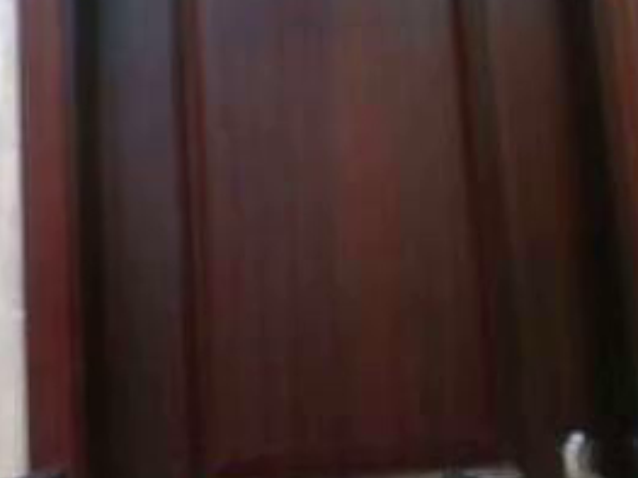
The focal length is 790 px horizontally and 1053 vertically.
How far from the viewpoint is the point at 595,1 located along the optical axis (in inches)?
40.90

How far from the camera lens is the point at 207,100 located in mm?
1113

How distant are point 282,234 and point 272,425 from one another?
0.194 meters

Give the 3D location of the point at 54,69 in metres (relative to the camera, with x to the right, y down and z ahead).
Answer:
(-0.346, -0.167, 1.001)

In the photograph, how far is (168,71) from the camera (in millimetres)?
1118

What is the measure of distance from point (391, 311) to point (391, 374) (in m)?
0.062

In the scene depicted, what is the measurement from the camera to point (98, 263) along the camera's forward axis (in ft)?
3.469

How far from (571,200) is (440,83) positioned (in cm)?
20.5

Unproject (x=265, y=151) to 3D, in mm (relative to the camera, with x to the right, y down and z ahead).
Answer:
(-77, -92, 1103)

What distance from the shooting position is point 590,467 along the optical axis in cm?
104.3

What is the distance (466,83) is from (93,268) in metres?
0.540

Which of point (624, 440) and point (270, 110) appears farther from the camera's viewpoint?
point (270, 110)

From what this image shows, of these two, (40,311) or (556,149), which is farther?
(556,149)

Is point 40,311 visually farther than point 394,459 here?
No

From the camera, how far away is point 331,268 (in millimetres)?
1083

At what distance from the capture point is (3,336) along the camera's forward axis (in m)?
0.978

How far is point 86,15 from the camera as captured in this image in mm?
1089

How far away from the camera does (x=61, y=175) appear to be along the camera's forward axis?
984 mm

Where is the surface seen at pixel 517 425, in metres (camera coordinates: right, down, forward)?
(0.250, 0.178, 1.057)

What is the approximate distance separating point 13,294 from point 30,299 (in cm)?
4.1

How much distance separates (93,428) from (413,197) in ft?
1.589
